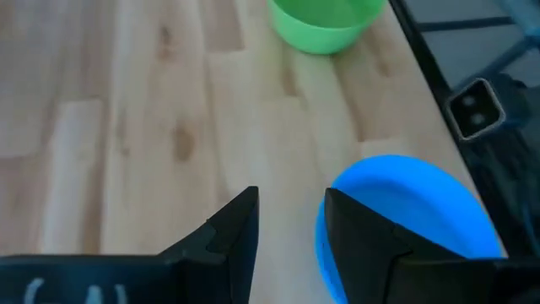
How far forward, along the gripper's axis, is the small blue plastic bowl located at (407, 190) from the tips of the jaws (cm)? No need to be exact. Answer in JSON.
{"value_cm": 10}
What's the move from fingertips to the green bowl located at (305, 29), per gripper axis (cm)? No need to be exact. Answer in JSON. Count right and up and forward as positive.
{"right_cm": 2, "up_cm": 8, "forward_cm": 17}
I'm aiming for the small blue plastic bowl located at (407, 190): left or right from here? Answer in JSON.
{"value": "right"}
